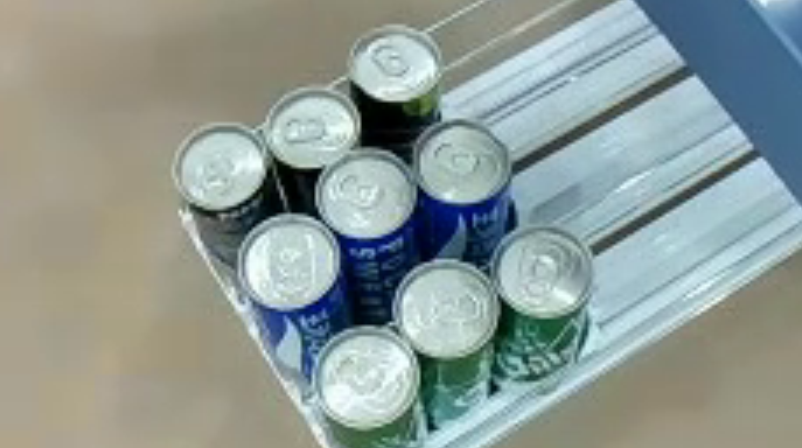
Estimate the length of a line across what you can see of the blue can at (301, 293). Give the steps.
Physical size ~ 4.6 cm
Edge pixels: (256, 312), (341, 278)
Size in the image = sqrt((341 - 256)**2 + (312 - 278)**2) = 92 px
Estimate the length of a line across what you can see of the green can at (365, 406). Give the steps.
Physical size ~ 4.8 cm
Edge pixels: (321, 410), (418, 402)
Size in the image = sqrt((418 - 321)**2 + (410 - 402)**2) = 97 px
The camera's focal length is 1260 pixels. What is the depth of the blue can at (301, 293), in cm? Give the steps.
Depth = focal length * physical size / size in the image = 1260 * 4.6 / 92 = 63.0 cm
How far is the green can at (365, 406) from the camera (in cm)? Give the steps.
Depth = focal length * physical size / size in the image = 1260 * 4.8 / 97 = 62.4 cm
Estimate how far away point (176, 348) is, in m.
0.761
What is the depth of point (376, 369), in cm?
60.7
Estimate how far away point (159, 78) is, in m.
0.826
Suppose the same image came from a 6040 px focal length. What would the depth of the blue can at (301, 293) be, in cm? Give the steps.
Depth = focal length * physical size / size in the image = 6040 * 4.6 / 92 = 302.0 cm
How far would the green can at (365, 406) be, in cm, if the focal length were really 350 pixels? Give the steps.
Depth = focal length * physical size / size in the image = 350 * 4.8 / 97 = 17.3 cm
